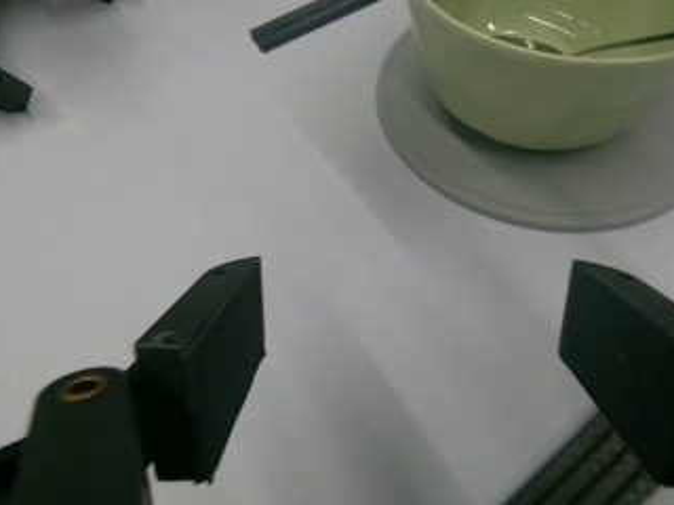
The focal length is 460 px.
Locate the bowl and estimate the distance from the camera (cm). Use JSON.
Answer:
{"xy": [554, 81], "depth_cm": 13.7}

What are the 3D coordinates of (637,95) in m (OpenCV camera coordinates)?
(0.098, -0.051, 0.142)

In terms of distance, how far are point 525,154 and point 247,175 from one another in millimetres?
123

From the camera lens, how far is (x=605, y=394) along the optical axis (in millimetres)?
82

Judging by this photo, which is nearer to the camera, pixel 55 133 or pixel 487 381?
pixel 487 381

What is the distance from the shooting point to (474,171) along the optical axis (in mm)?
193

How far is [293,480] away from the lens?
14.3 centimetres

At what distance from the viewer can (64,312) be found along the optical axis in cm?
17.9

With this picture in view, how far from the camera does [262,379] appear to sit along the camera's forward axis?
16.0cm

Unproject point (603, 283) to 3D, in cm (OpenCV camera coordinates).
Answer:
(5.0, 0.6, 8.3)

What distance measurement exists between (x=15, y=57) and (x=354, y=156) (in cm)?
20.3

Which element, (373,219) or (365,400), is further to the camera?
(373,219)

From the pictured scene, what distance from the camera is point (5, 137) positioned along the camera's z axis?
0.231 m

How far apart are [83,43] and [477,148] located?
8.94 inches

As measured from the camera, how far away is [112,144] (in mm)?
223

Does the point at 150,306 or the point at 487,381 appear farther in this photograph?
the point at 150,306

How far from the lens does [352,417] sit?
15.1cm

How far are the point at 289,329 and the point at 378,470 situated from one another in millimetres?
57
